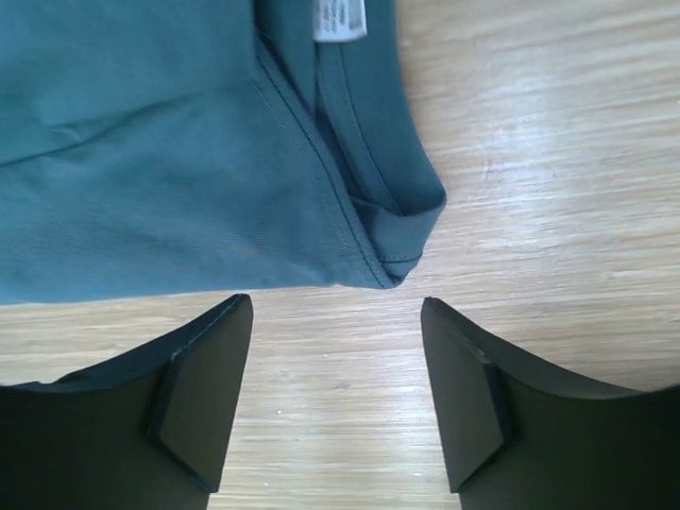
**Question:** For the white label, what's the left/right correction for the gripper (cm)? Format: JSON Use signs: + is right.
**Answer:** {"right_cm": 0.2}

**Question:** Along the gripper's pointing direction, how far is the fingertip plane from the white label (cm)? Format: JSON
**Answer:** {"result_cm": 7.6}

